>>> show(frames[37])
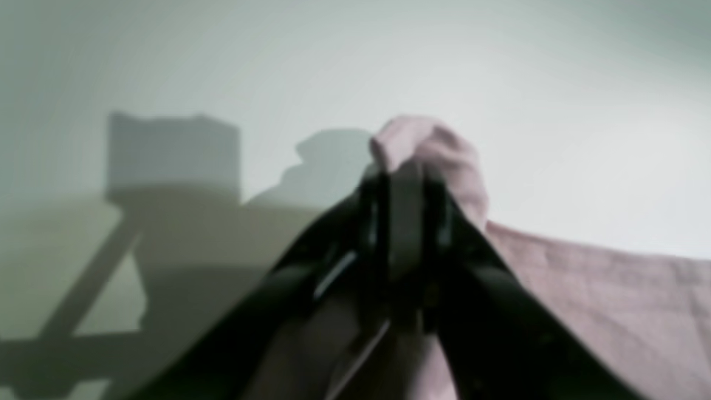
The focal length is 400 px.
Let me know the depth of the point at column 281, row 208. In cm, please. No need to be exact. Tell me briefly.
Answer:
Looks like 16 cm.
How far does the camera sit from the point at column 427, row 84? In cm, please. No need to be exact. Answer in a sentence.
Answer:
The camera is 19 cm from the point at column 427, row 84.
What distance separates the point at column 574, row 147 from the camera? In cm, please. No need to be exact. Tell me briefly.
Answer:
Close to 19 cm.
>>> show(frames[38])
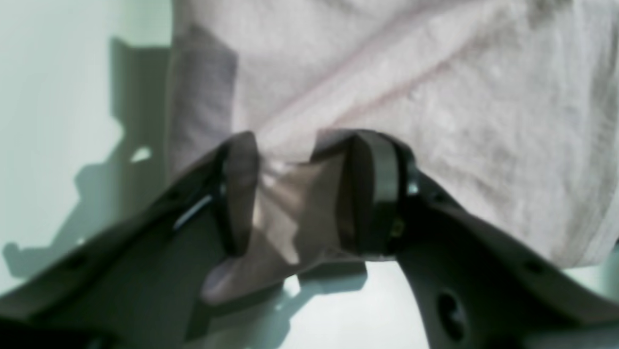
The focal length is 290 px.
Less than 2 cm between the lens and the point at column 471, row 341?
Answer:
no
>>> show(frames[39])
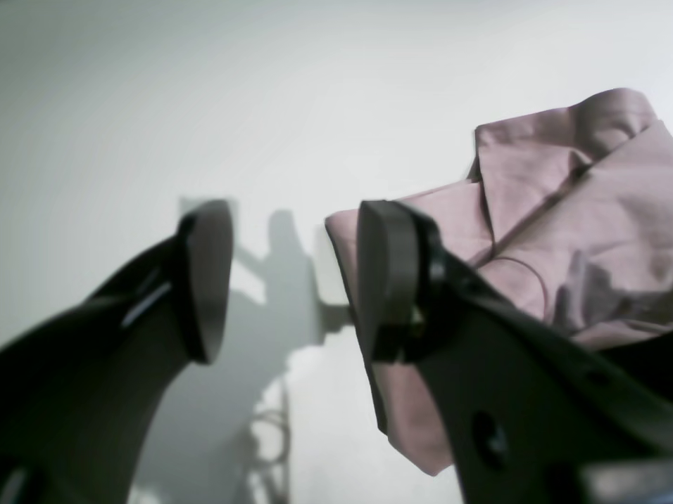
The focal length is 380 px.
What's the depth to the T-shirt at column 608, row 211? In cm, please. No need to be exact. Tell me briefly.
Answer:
Somewhere near 26 cm.
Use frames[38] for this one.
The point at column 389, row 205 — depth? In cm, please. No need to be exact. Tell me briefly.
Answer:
Roughly 8 cm from the viewpoint.
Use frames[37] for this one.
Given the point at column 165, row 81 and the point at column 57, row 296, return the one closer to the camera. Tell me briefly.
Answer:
The point at column 57, row 296.
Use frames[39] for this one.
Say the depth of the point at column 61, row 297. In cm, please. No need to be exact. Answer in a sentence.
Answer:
That's 27 cm.
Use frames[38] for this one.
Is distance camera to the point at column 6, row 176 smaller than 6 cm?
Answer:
no
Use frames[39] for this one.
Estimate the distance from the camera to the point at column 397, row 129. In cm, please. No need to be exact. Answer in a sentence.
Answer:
The camera is 29 cm from the point at column 397, row 129.
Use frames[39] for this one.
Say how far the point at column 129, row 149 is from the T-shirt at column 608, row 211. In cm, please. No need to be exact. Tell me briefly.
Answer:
Looks like 34 cm.
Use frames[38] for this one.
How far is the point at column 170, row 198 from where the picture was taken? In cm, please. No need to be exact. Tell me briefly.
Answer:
8 cm or so.
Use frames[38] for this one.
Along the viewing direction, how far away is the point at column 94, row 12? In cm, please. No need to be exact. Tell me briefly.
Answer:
11 cm, roughly.
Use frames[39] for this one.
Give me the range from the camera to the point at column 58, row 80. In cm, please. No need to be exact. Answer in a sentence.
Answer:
Its depth is about 30 cm.
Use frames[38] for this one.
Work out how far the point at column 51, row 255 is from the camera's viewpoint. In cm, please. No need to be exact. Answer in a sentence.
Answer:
That's 11 cm.
